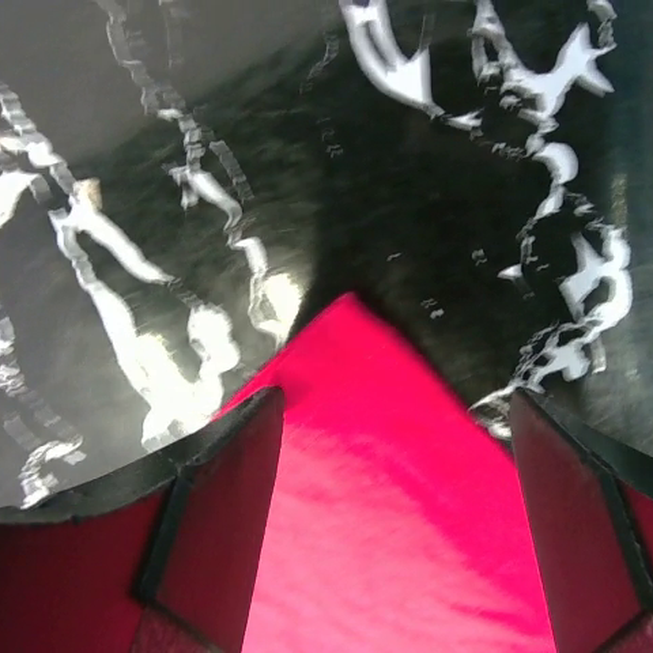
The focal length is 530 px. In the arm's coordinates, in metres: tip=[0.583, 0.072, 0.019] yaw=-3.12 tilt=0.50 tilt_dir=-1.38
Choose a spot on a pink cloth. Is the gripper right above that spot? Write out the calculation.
Pink cloth: at (397, 547)
Where the gripper would land: (396, 393)
Offset right in the image ≈ -0.001 m
Offset up in the image ≈ -0.061 m
Image right, in the arm's axes = (cos(yaw), sin(yaw)) = (cos(-3.12), sin(-3.12)) = (-1.000, -0.022)
Image up, in the arm's axes = (-sin(yaw), cos(yaw)) = (0.022, -1.000)
Move = offset right × image right + offset up × image up = -0.001 × (-1.000, -0.022) + (-0.061) × (0.022, -1.000) = (0.000, 0.061) m
Target = tip + move = (0.583, 0.072) + (0.000, 0.061) = (0.583, 0.133) m
Distance to move = √(0.000² + 0.061²) = 0.061 m
Lined up (within 0.02 m)? 0.061 ≥ 0.02, so no
